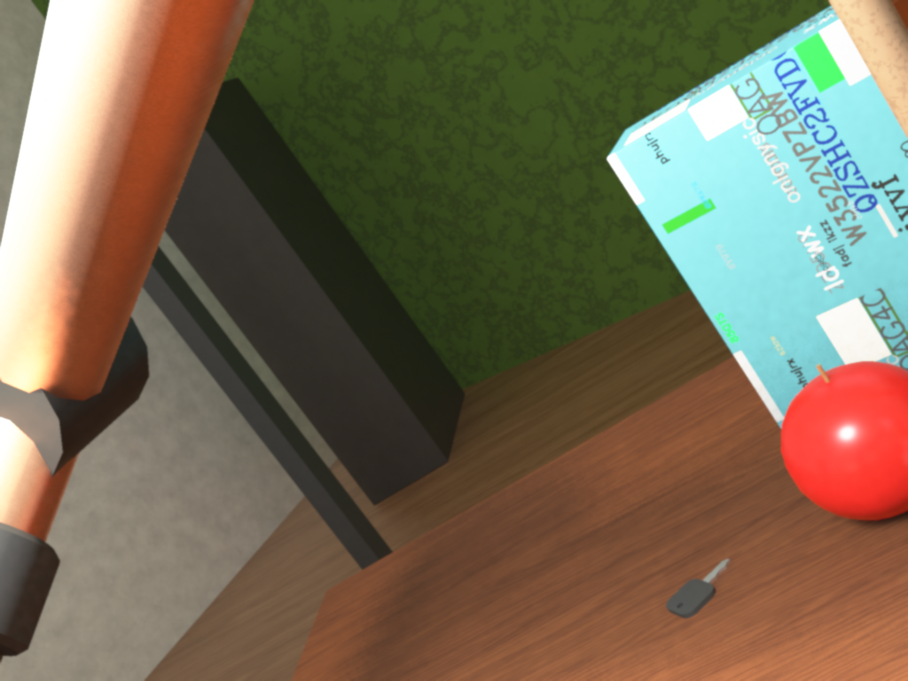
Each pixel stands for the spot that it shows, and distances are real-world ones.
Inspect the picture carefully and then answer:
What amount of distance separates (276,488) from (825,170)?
3.566m

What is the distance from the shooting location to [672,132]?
62.3 centimetres

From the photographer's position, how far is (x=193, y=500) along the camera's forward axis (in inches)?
146.62

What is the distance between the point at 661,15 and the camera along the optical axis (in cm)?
298.1

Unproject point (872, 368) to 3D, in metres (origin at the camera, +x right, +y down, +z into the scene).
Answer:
(0.213, 0.014, 0.544)

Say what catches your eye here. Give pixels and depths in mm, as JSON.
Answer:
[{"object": "key", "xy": [695, 593], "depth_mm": 600}]

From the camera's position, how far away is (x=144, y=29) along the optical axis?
283mm

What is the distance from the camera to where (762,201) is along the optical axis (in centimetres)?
62.5

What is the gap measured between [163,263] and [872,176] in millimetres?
1075

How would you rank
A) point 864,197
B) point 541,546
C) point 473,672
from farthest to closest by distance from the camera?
point 541,546, point 473,672, point 864,197

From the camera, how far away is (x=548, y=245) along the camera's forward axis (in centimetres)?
352.6

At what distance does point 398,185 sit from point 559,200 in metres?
0.589

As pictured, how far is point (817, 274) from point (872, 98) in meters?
0.107

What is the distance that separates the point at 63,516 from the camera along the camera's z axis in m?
3.362

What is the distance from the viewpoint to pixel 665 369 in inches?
115.32

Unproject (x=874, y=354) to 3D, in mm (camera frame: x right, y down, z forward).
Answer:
(254, 8, 644)

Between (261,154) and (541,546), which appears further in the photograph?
(261,154)
